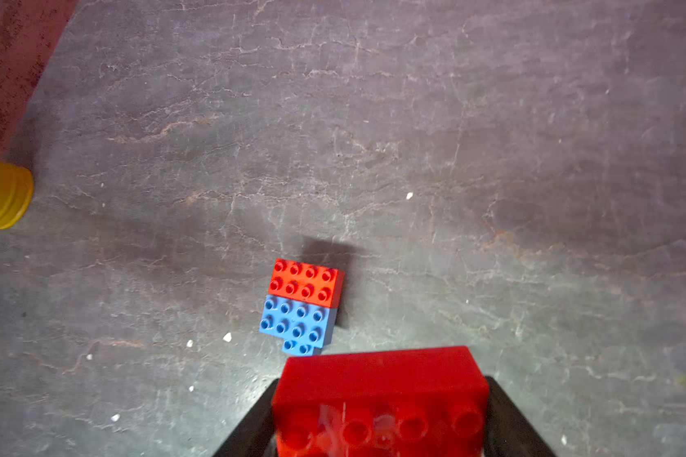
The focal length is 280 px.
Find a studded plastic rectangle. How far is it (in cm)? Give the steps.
Position in the image: (300, 281)
Opposite edges: (272, 276), (341, 290)
Apparent size = sqrt((341 - 272)**2 + (290 - 276)**2) = 70 px
Physical size ~ 6.6 cm
Depth = focal length * physical size / apparent size = 280 * 6.6 / 70 = 26.4 cm
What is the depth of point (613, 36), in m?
0.267
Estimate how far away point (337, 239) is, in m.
0.290
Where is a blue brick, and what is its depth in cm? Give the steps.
Position in the image: (300, 322)
Opposite edges: (261, 320), (331, 335)
Apparent size = sqrt((331 - 261)**2 + (335 - 320)**2) = 72 px
Physical size ~ 6.5 cm
Depth = focal length * physical size / apparent size = 280 * 6.5 / 72 = 25.3 cm
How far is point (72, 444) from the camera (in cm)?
31.2
